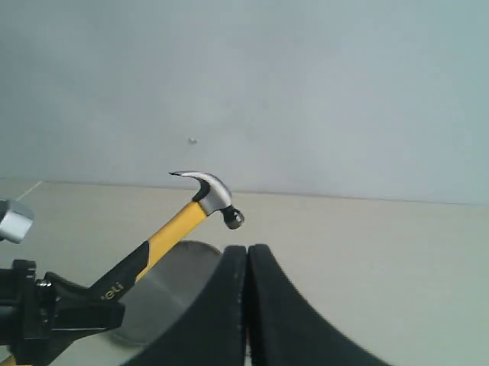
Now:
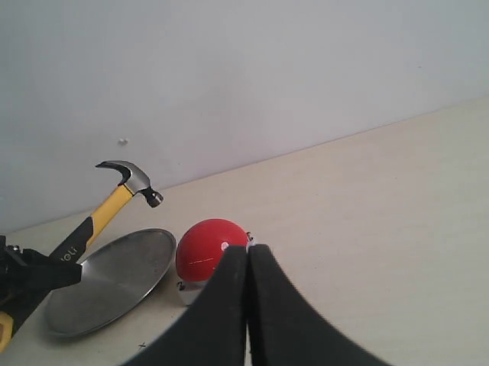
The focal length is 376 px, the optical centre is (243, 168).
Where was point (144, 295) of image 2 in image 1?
hidden
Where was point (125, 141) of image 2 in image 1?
[195, 141]
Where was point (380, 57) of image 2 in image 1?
[476, 142]
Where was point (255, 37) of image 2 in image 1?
[354, 90]
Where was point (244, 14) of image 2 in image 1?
[350, 66]
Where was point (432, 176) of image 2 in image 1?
out of view
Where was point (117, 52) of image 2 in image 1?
[211, 66]
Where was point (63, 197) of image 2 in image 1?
[124, 170]
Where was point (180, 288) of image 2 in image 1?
hidden
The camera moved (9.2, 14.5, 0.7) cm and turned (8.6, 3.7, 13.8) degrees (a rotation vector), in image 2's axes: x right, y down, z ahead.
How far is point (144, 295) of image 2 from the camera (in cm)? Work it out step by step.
Match in image 1: hidden, so can't triangulate
Depth by eye ≈ 48.1 cm
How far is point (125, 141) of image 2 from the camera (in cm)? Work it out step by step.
Match in image 1: (195, 141)
Lens distortion: small
With the camera's turn undone = (195, 141) rotated by (-8.6, -3.7, -13.8) degrees = (172, 212)
Shift in y = 212 − 141 = 71 px
Pixels from centre = 212 − 168 = 44 px
Depth = (focal length × move down − pixels from centre × move ahead) ÷ shift = (376 × 14.5 − 44 × 0.7) ÷ 71 = (5452 − 30.8) ÷ 71 = 5421.2 ÷ 71 = 76.4 cm
